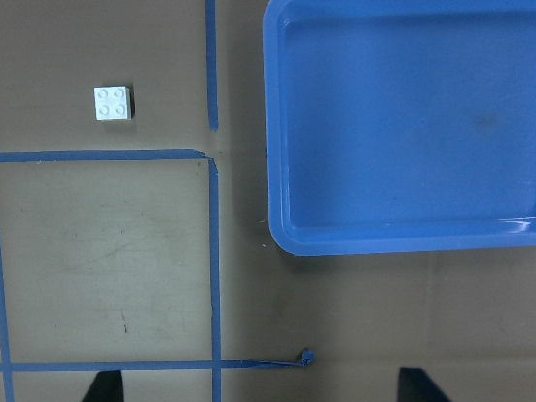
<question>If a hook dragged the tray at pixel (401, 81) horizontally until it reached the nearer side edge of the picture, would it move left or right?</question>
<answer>right</answer>
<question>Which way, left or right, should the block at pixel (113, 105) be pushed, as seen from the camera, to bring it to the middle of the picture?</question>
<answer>right</answer>
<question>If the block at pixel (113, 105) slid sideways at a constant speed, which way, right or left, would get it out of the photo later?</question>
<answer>right</answer>
